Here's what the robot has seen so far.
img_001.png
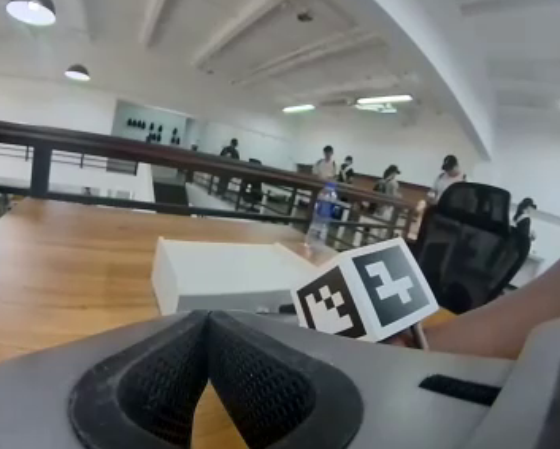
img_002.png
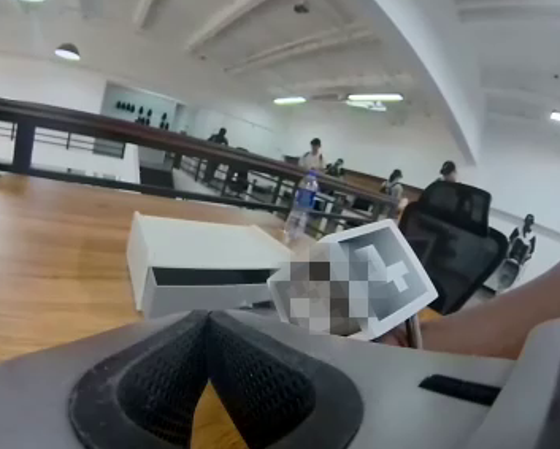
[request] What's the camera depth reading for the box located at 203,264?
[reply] 29cm
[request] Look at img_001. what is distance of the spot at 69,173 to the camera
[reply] 369cm
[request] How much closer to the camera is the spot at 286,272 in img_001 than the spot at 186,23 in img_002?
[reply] 331cm
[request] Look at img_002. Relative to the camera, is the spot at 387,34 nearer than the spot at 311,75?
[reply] yes
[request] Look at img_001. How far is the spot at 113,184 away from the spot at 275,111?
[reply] 445cm
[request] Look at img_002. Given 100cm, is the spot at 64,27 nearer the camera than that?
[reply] no
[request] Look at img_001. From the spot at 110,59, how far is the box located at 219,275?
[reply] 609cm
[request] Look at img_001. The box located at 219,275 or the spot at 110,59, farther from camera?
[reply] the spot at 110,59
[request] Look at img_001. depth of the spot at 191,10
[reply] 306cm
